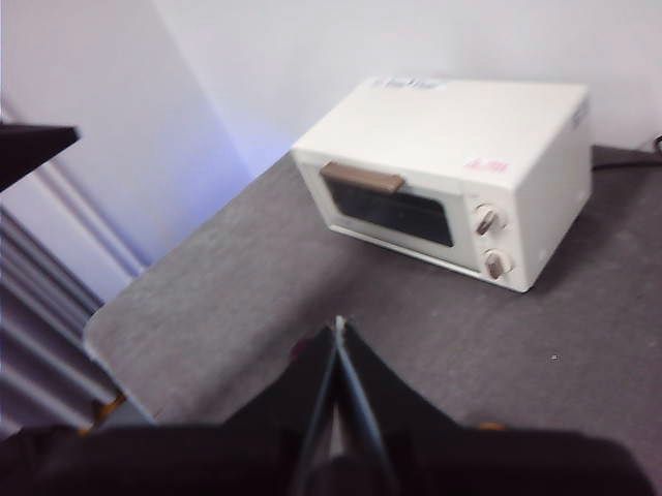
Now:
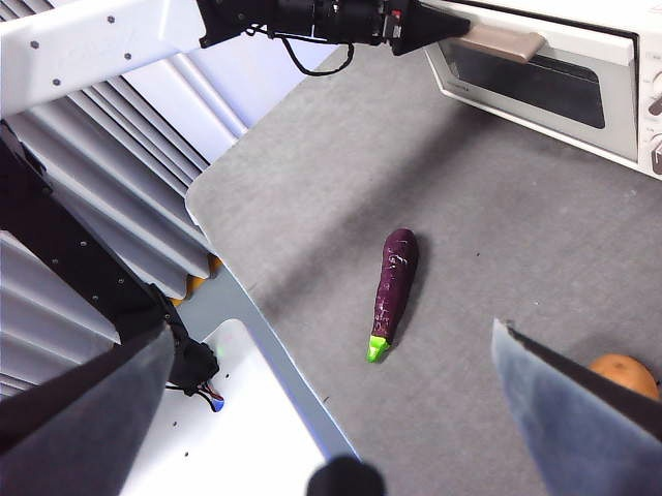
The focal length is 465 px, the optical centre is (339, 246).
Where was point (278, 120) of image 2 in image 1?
[184, 254]
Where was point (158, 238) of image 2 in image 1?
[36, 388]
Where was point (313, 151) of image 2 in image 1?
[219, 279]
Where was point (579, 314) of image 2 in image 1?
[457, 397]
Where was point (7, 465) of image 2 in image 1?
on the gripper
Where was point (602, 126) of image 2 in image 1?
[452, 245]
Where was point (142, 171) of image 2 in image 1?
[25, 314]
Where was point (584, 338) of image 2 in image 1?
[463, 416]
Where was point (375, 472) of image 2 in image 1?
on the gripper
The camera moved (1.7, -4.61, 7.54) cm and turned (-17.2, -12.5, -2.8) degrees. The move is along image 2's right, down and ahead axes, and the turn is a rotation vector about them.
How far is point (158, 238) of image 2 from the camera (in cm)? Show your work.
In image 1: (36, 388)
Lens distortion: small
Without the rotation = (36, 388) rotated by (17.2, 12.5, 2.8) degrees = (170, 226)
Disparity in x = 170 − 158 = 12 px
Pixels from centre = 170 − 339 = -169 px
Depth = (focal length × move right − pixels from centre × move ahead) ÷ disparity = (465 × 1.7 − (-169) × 7.54) ÷ 12 = (790.5 − (-1274.26)) ÷ 12 = 2064.76 ÷ 12 = 172.1 cm
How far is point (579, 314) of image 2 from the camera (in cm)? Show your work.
In image 1: (457, 397)
Lens distortion: small
Without the rotation = (457, 397) rotated by (17.2, 12.5, 2.8) degrees = (559, 266)
Disparity in y = 266 − 314 = -48 px
Pixels from centre = 266 − 246 = 20 px
Depth = (focal length × move down − pixels from centre × move ahead) ÷ disparity = (465 × (-4.61) − 20 × 7.54) ÷ (-48) = (-2143.65 − 150.8) ÷ (-48) = -2294.45 ÷ (-48) = 47.8 cm
